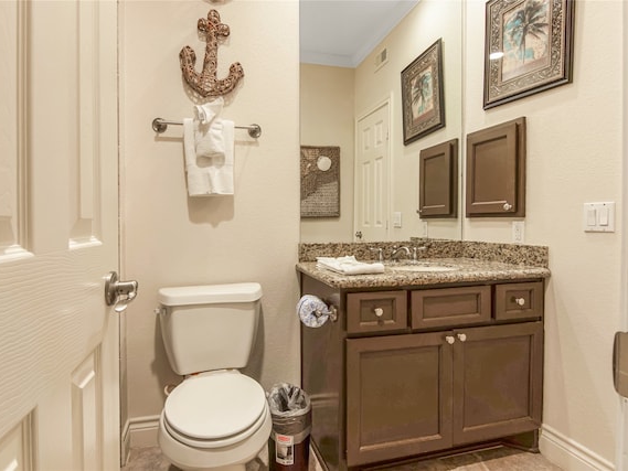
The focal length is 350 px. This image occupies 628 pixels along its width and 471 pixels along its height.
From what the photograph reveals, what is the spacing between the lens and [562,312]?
157cm

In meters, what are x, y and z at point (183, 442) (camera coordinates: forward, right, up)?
(1.11, -0.42, -0.67)

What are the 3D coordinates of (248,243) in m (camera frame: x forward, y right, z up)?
(1.81, -0.34, -0.04)

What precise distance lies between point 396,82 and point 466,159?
0.63 meters

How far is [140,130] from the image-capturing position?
5.42ft

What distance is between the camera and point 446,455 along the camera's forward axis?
5.29 ft

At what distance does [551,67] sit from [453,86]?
2.02ft

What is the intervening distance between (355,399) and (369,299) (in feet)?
1.28

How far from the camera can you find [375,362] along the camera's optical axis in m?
1.37

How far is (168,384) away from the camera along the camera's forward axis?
1.72m

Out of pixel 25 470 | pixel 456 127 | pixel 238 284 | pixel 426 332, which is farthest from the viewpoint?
pixel 456 127

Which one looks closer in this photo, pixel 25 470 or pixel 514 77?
pixel 25 470

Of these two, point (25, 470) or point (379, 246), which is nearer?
point (25, 470)

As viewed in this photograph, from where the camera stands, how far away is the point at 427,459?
159cm

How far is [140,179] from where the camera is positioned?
1662 millimetres

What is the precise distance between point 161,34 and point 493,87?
174 cm

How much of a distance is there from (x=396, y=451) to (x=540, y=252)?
110 centimetres

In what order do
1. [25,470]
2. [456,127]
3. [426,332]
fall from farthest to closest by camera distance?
[456,127]
[426,332]
[25,470]

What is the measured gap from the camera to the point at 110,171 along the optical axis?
29.4 inches

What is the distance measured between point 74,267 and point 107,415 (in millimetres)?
385

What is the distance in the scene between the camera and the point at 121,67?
62.8 inches

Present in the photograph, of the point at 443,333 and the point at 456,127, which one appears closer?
the point at 443,333

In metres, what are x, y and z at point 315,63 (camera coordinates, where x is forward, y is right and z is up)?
(1.92, 0.00, 0.95)
